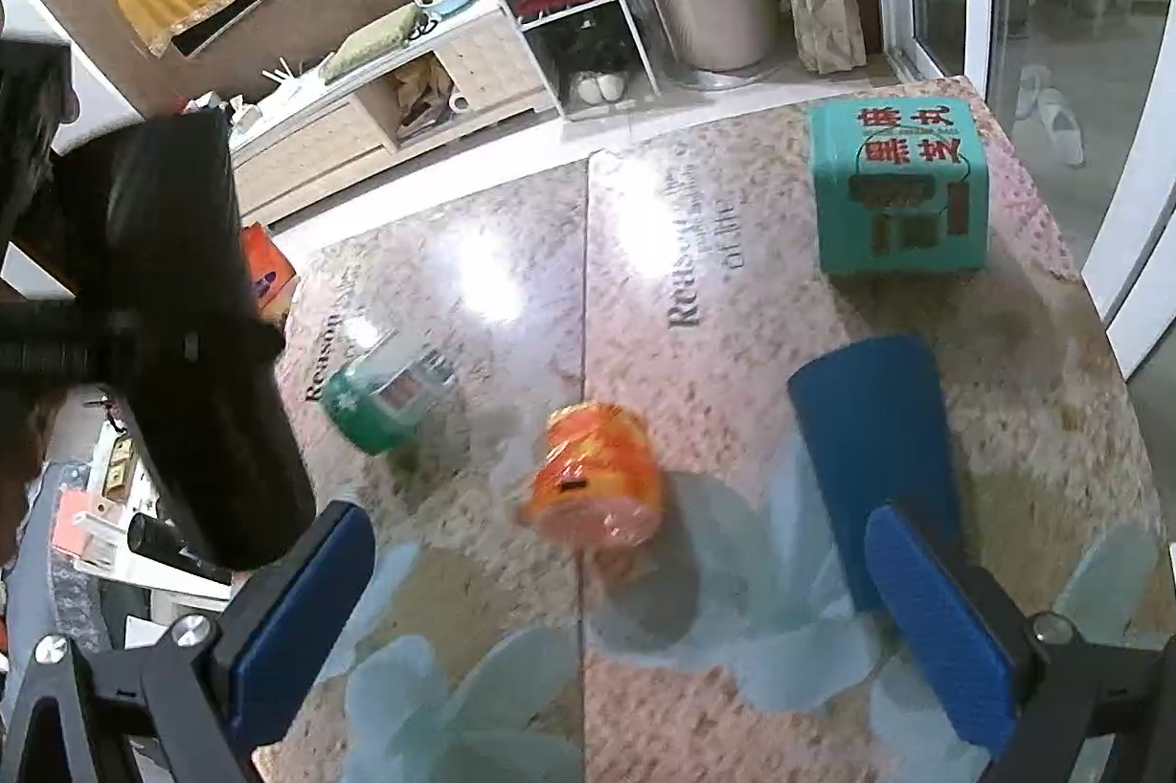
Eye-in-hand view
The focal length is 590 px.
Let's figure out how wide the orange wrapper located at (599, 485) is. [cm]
I'd put it at 6 cm.
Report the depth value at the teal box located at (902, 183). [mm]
Close to 249 mm.
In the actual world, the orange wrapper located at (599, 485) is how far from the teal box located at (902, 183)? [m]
Straight line: 0.20 m.
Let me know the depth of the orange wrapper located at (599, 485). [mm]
Maybe 256 mm.
